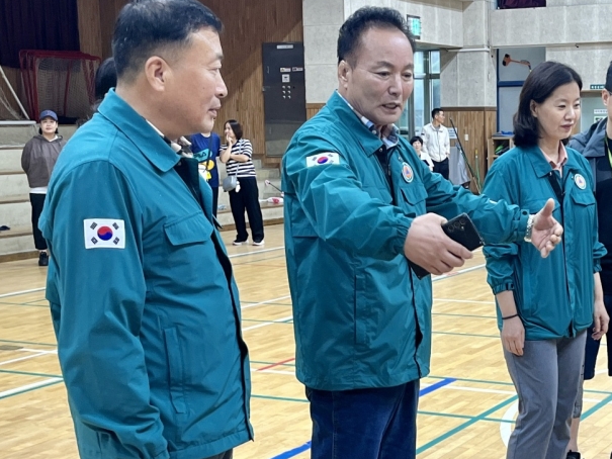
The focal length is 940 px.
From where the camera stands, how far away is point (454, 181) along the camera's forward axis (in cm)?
2035

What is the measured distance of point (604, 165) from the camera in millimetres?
3746

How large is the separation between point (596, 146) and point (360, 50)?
173 cm

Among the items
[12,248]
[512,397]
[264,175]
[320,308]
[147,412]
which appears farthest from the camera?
[264,175]

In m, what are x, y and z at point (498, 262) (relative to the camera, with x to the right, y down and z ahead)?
(0.64, 0.11, 3.09)

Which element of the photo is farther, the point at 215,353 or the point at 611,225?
the point at 611,225

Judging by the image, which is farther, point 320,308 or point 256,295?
point 256,295

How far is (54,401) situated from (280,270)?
519cm

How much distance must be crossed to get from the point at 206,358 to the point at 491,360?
4548 millimetres

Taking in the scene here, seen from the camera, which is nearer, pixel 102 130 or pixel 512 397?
pixel 102 130

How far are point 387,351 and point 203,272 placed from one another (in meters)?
0.66

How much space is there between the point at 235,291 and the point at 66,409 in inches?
143

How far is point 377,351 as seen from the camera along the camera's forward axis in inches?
92.5

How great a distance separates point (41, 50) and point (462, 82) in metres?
8.98

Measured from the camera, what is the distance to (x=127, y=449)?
171 cm

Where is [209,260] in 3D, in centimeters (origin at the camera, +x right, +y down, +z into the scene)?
(-19, 6, 191)

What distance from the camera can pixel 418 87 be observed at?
854 inches

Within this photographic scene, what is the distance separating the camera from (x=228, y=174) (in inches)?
504

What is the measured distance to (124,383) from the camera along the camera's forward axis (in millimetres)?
1700

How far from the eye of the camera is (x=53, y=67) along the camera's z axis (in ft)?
57.2

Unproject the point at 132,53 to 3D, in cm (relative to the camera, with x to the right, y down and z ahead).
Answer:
(-35, -35, 190)

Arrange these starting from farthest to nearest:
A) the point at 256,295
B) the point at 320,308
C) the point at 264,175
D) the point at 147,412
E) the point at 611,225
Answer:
1. the point at 264,175
2. the point at 256,295
3. the point at 611,225
4. the point at 320,308
5. the point at 147,412

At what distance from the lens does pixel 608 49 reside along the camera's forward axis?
1915 centimetres
